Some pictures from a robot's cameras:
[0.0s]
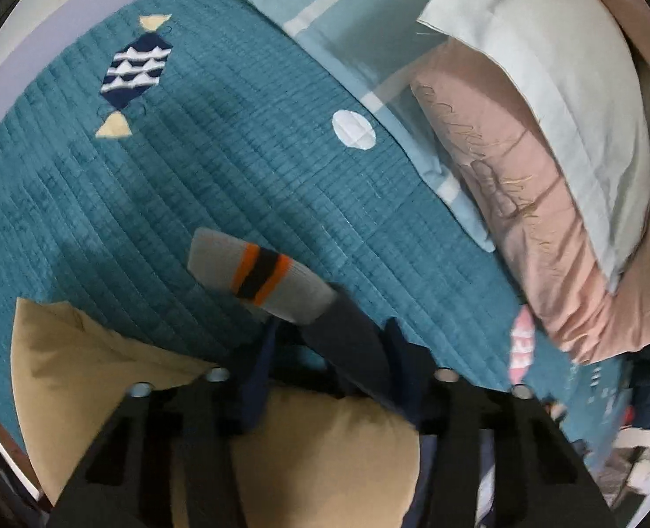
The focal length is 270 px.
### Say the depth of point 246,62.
Maybe 0.184 m.

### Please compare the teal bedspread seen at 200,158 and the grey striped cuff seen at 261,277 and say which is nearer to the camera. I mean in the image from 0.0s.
Going with the grey striped cuff.

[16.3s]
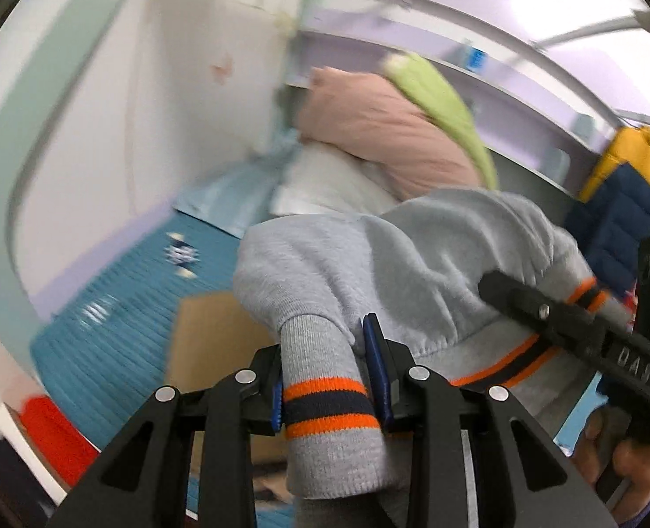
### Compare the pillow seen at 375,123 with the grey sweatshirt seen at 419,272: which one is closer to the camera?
Closer: the grey sweatshirt

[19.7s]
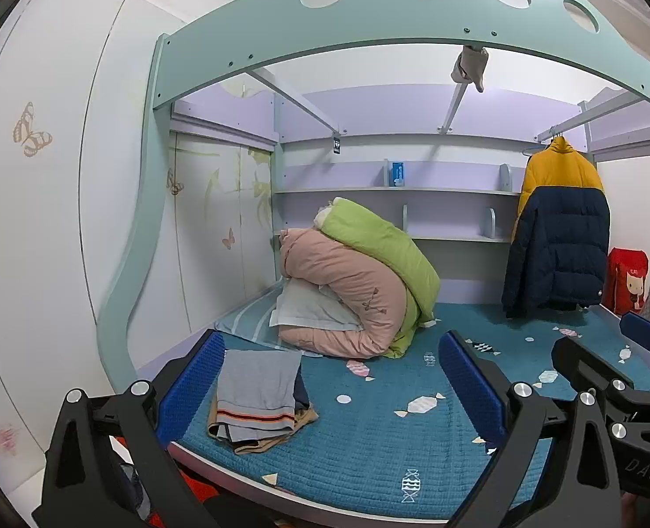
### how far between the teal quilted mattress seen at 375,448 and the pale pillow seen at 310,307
roughly 0.587 m

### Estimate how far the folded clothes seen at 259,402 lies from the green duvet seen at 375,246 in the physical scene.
The distance is about 0.703 m.

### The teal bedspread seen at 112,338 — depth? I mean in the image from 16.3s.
The depth is 0.333 m.

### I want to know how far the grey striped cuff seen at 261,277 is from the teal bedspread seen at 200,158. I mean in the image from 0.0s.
Somewhere around 0.128 m.

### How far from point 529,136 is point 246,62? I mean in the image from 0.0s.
About 0.243 m apart.

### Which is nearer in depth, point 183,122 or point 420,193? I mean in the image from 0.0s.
Going with point 183,122.

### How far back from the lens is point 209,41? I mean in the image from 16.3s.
I'd estimate 0.461 m.

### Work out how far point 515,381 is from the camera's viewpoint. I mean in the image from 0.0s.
Looks like 0.269 m.

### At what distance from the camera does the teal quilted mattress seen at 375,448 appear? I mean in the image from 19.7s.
Approximately 0.553 m.

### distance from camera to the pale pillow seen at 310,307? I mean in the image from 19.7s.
That's 1.027 m.

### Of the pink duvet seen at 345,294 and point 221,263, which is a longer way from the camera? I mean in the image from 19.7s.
Looks like point 221,263.

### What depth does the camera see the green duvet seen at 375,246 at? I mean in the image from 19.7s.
It's roughly 1.036 m from the lens.

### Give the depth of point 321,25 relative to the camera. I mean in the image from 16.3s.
It's about 0.800 m away.

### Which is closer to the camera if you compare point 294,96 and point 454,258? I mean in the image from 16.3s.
Point 454,258 is closest.

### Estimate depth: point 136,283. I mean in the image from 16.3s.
Around 0.436 m.

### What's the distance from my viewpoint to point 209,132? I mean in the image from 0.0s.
Close to 0.175 m.

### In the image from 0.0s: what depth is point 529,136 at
That's 0.141 m.

